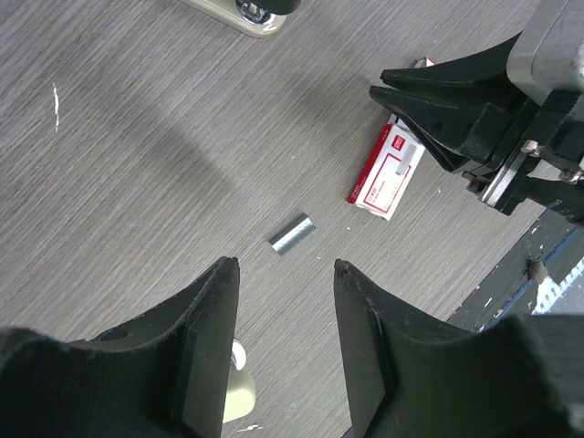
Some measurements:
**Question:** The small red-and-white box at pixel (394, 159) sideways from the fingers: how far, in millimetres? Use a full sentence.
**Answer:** The left/right displacement of the small red-and-white box relative to the tool tip is 83 mm right.

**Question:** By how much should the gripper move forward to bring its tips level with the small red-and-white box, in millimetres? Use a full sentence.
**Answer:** Along where the gripper points, the separation between its tips and the small red-and-white box is 132 mm.

